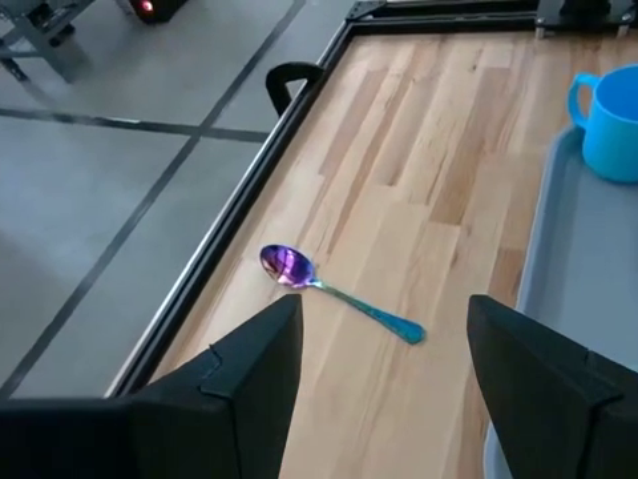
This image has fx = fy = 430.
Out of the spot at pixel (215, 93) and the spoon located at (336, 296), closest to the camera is the spoon located at (336, 296).
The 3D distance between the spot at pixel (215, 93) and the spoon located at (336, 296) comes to eighty-eight inches.
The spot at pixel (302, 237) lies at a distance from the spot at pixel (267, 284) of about three inches.
